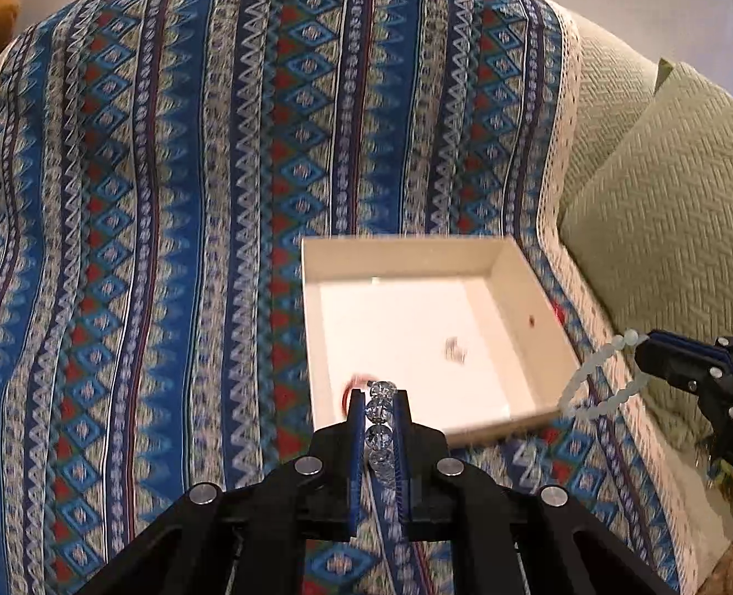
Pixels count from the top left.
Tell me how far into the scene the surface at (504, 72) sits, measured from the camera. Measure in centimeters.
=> Approx. 30.2 cm
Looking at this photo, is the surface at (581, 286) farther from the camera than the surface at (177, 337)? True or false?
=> True
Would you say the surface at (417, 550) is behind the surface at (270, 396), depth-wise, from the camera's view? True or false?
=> False
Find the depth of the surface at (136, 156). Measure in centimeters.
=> Approx. 26.5 cm
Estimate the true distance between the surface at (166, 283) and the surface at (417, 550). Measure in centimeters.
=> Approx. 31.8 cm
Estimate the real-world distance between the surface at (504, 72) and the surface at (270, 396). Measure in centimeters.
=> Approx. 40.6 cm
